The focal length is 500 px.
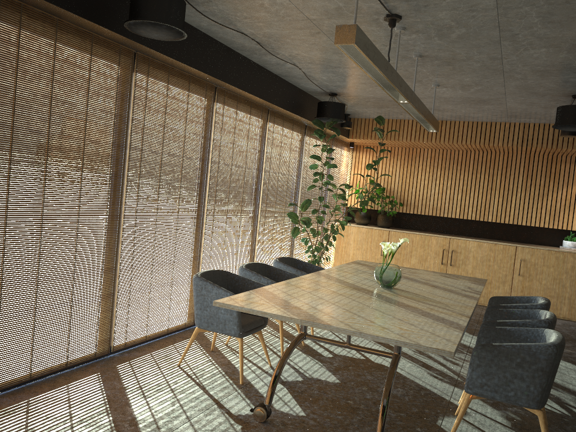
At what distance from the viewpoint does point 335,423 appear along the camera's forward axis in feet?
13.3

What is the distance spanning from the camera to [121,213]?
4987 mm

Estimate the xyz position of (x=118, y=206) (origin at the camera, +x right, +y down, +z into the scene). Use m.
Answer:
(-1.68, -0.09, 4.94)

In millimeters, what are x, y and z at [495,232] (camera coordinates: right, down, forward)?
(4330, 335, 10420)

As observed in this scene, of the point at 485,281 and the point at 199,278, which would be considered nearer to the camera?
the point at 199,278

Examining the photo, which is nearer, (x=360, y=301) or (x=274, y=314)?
(x=274, y=314)

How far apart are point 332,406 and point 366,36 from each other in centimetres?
307

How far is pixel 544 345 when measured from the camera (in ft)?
11.9

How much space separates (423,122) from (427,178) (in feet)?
15.1

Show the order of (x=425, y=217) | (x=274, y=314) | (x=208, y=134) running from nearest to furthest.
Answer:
1. (x=274, y=314)
2. (x=208, y=134)
3. (x=425, y=217)

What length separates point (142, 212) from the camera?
5269mm

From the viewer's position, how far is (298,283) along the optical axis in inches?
198

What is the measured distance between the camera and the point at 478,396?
12.6 feet

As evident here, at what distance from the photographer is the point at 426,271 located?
22.7ft

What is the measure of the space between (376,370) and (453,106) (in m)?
4.77

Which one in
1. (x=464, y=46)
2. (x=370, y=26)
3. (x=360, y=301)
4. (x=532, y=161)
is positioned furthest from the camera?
(x=532, y=161)

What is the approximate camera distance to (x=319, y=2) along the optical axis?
4.32 m

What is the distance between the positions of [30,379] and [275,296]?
219 cm

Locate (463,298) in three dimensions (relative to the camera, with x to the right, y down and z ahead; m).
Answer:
(1.80, 0.84, 5.11)

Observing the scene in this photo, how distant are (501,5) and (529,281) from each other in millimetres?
6777

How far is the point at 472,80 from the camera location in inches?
253

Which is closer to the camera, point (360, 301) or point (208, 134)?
point (360, 301)

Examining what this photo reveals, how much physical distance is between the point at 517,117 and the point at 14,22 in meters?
7.66
